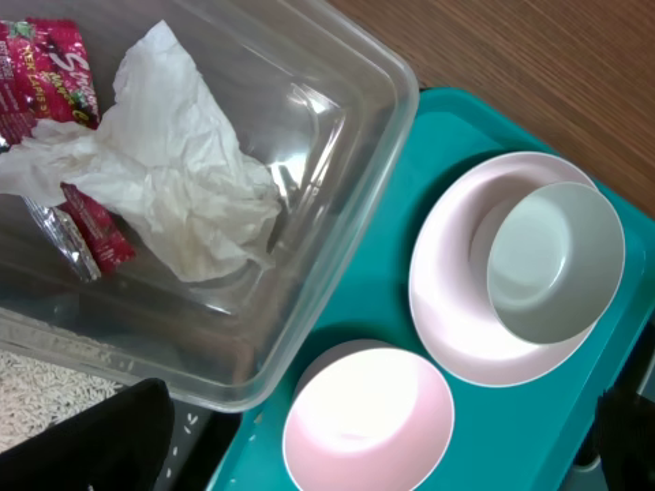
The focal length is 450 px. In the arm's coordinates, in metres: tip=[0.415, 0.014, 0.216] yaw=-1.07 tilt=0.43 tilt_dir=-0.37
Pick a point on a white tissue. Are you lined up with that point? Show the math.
White tissue: at (161, 165)
Going straight down, the gripper lands at: (276, 239)
Offset right in the picture ≈ -0.063 m
Offset up in the picture ≈ 0.049 m
Picture right, in the arm's axes = (cos(yaw), sin(yaw)) = (cos(-1.07), sin(-1.07)) = (0.480, -0.877)
Picture up, in the arm's axes = (-sin(yaw), cos(yaw)) = (0.877, 0.480)
Move = offset right × picture right + offset up × picture up = -0.063 × (0.480, -0.877) + 0.049 × (0.877, 0.480) = (0.013, 0.079) m
Goal = tip + move = (0.415, 0.014) + (0.013, 0.079) = (0.428, 0.093) m
Distance to move = √(0.013² + 0.079²) = 0.080 m
Lined up (within 0.02 m)? 0.080 ≥ 0.02, so no
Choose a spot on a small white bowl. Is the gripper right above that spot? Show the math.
Small white bowl: at (556, 259)
Going straight down, the gripper lands at: (276, 239)
Offset right in the picture ≈ 0.227 m
Offset up in the picture ≈ -0.027 m
Picture right, in the arm's axes = (cos(yaw), sin(yaw)) = (cos(-1.07), sin(-1.07)) = (0.480, -0.877)
Picture up, in the arm's axes = (-sin(yaw), cos(yaw)) = (0.877, 0.480)
Move = offset right × picture right + offset up × picture up = 0.227 × (0.480, -0.877) + (-0.027) × (0.877, 0.480) = (0.085, -0.212) m
Goal = tip + move = (0.415, 0.014) + (0.085, -0.212) = (0.500, -0.198) m
Distance to move = √(0.085² + (-0.212)²) = 0.228 m
Lined up (within 0.02 m)? 0.228 ≥ 0.02, so no
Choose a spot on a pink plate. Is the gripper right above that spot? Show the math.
Pink plate: at (471, 345)
Going straight down, the gripper lands at: (276, 239)
Offset right in the picture ≈ 0.150 m
Offset up in the picture ≈ -0.093 m
Picture right, in the arm's axes = (cos(yaw), sin(yaw)) = (cos(-1.07), sin(-1.07)) = (0.480, -0.877)
Picture up, in the arm's axes = (-sin(yaw), cos(yaw)) = (0.877, 0.480)
Move = offset right × picture right + offset up × picture up = 0.150 × (0.480, -0.877) + (-0.093) × (0.877, 0.480) = (-0.010, -0.176) m
Goal = tip + move = (0.415, 0.014) + (-0.010, -0.176) = (0.405, -0.162) m
Distance to move = √((-0.010)² + (-0.176)²) = 0.176 m
Lined up (within 0.02 m)? 0.176 ≥ 0.02, so no
